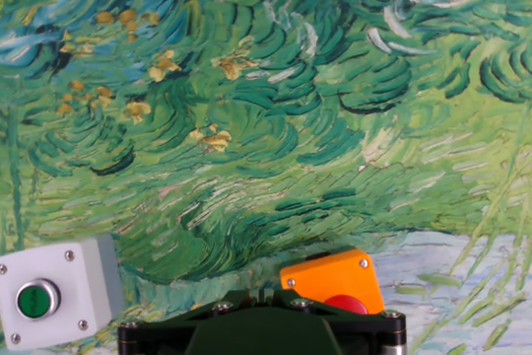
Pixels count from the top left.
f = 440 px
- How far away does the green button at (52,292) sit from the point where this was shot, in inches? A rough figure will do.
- 13 inches
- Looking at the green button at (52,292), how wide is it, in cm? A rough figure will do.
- 3 centimeters
